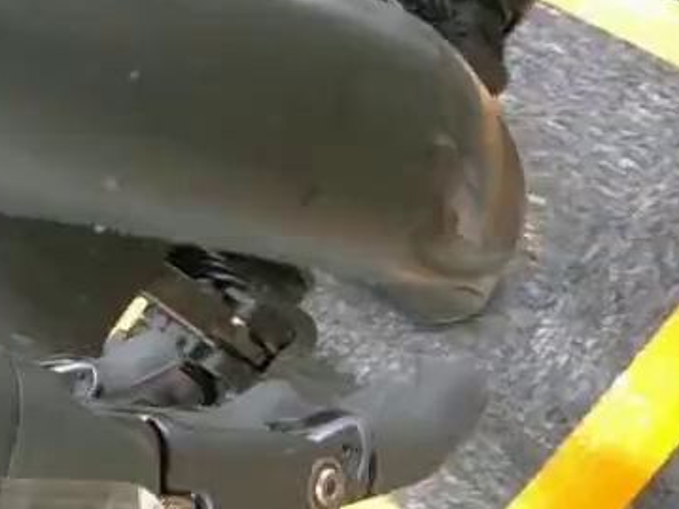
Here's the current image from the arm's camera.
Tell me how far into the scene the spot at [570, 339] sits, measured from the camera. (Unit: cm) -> 48.3 centimetres
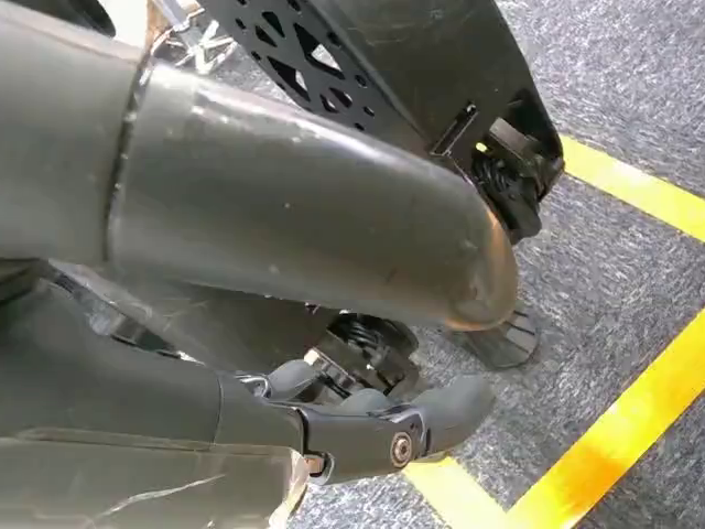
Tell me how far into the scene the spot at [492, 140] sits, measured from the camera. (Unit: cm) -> 27.2 centimetres
